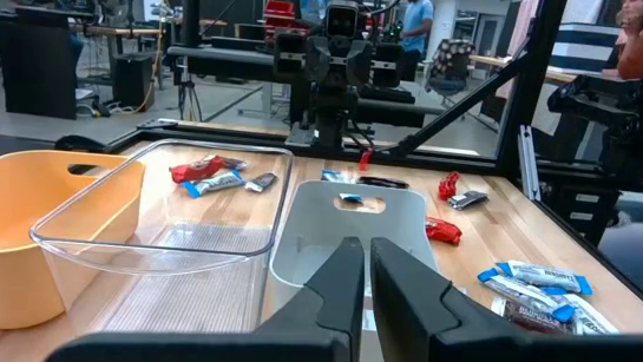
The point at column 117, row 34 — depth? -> 436.3 cm
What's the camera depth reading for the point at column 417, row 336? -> 6.5 cm
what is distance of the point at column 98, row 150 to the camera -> 62.6 cm
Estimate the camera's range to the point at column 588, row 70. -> 187.9 cm
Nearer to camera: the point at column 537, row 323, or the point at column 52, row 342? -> the point at column 52, row 342
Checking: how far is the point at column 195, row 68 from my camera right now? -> 110.4 cm
